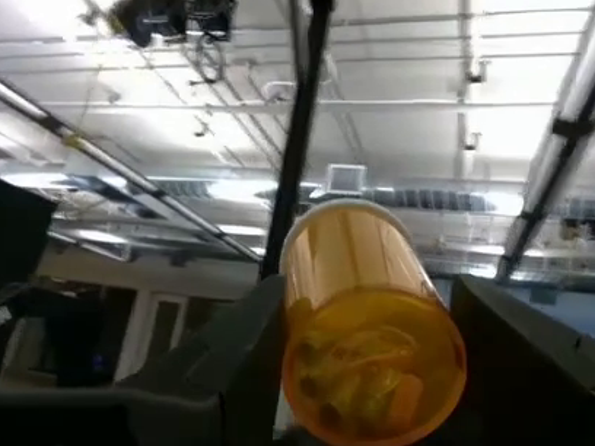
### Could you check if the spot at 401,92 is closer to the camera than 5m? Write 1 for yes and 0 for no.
1

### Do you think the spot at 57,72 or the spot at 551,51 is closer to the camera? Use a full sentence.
The nearer to the camera, of the spot at 57,72 and the spot at 551,51, is the spot at 551,51.

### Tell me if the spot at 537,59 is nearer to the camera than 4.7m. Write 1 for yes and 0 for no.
1

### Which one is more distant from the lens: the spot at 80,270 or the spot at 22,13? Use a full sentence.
Checking the spot at 80,270 against the spot at 22,13, the farther from the camera turns out to be the spot at 80,270.

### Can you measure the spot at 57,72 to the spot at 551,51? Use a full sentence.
distance from the spot at 57,72 to the spot at 551,51 is roughly 3.34m

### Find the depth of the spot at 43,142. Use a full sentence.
The depth of the spot at 43,142 is 4.25m.

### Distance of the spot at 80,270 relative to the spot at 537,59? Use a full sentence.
The segment joining the spot at 537,59 and the spot at 80,270 has a length of 5.36m.

